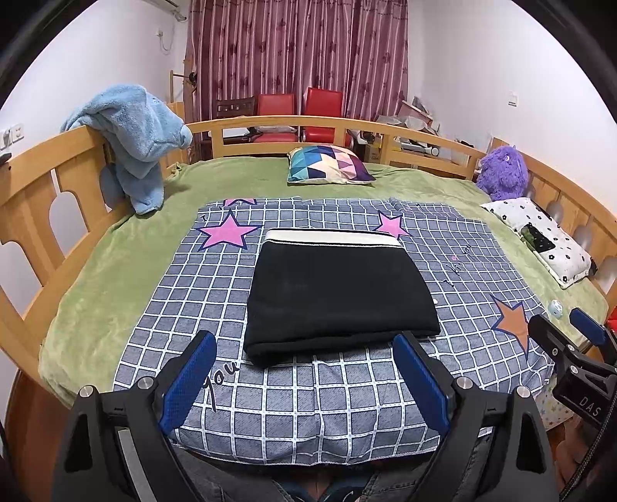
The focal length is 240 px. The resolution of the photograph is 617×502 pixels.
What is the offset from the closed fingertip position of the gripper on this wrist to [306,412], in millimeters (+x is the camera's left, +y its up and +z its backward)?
(-2, -159, -146)

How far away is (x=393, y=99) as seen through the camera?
202.5 cm

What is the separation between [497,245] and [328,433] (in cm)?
78.9

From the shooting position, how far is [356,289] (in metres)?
0.404

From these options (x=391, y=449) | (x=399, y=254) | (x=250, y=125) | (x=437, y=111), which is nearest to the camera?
(x=391, y=449)

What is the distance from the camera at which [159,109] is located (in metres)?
0.574

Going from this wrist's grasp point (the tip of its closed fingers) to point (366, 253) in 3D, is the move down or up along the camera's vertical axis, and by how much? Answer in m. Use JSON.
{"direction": "up", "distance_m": 0.065}

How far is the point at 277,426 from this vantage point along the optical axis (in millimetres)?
263

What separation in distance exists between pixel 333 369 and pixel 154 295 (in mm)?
377

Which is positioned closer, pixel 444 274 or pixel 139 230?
pixel 444 274

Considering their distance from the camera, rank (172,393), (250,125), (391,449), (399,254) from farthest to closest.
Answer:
1. (250,125)
2. (399,254)
3. (391,449)
4. (172,393)

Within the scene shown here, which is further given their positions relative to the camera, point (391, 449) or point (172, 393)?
point (391, 449)

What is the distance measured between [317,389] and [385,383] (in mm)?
103

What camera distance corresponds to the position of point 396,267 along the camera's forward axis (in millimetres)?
447

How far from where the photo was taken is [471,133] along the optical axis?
134.3cm

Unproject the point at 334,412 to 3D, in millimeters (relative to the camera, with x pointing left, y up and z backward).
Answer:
(-40, -196, -278)

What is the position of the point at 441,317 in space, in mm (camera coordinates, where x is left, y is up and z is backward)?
(-276, -98, -413)

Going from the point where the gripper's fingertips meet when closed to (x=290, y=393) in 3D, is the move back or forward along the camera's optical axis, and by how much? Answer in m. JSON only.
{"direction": "forward", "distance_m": 0.166}

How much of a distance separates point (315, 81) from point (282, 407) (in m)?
2.637

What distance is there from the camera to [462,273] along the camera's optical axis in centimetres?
52.0

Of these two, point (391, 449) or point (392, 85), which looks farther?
point (392, 85)

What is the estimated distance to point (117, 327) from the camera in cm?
34.0

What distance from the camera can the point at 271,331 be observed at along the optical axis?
1.049 ft

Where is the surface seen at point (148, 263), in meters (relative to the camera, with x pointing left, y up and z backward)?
(0.390, 0.013, -0.499)

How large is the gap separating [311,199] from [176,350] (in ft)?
2.120

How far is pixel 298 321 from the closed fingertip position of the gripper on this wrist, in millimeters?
212

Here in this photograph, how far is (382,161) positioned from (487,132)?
3.387 feet
